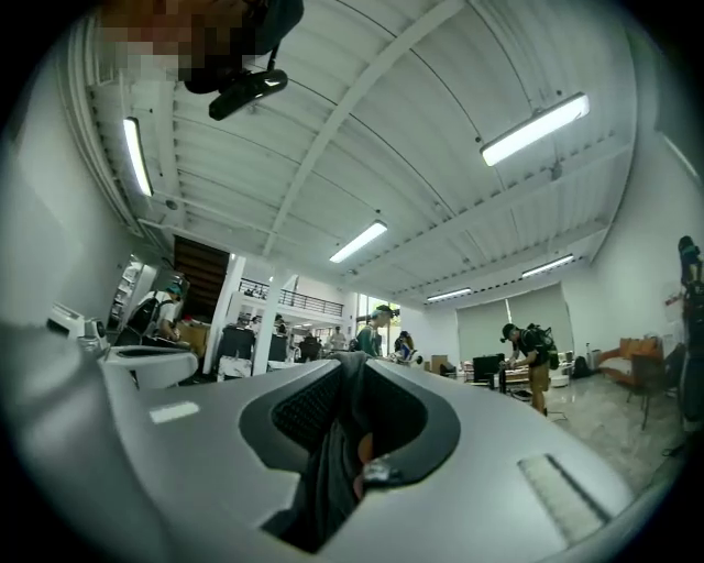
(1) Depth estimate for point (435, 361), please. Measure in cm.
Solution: 475.6 cm
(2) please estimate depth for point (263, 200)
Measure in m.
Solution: 1.917 m
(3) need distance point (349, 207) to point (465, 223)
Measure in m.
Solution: 1.507 m
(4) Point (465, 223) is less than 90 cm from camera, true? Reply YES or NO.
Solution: NO
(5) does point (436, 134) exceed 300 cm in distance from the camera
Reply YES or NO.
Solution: NO
